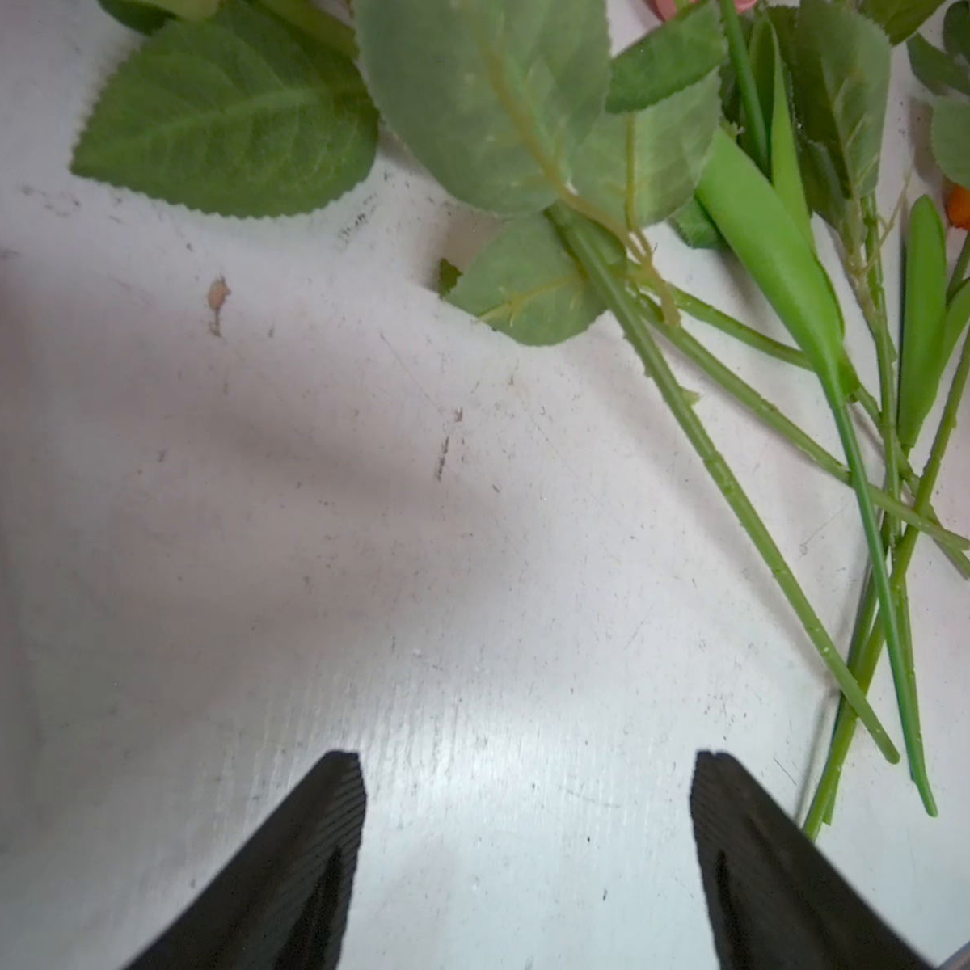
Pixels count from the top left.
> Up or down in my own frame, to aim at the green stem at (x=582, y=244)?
Up
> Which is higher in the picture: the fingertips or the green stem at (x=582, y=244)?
The green stem at (x=582, y=244)
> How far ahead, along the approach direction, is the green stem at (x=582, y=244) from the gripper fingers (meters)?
0.065 m
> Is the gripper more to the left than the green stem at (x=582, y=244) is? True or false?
True
